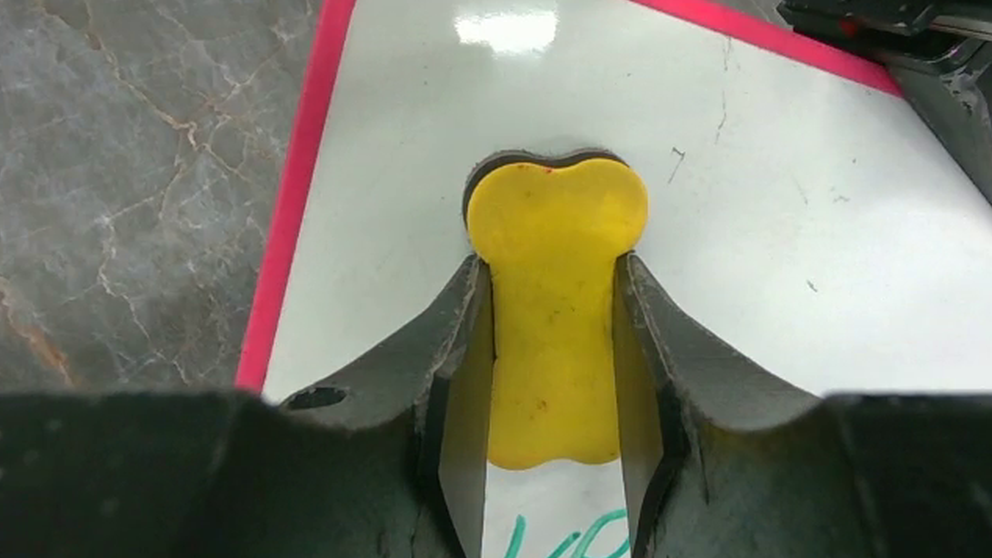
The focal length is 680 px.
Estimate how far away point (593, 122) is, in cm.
16.0
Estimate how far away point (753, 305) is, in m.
0.182
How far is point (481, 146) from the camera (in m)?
0.152
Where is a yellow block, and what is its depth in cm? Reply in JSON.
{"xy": [554, 218], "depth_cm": 13.8}
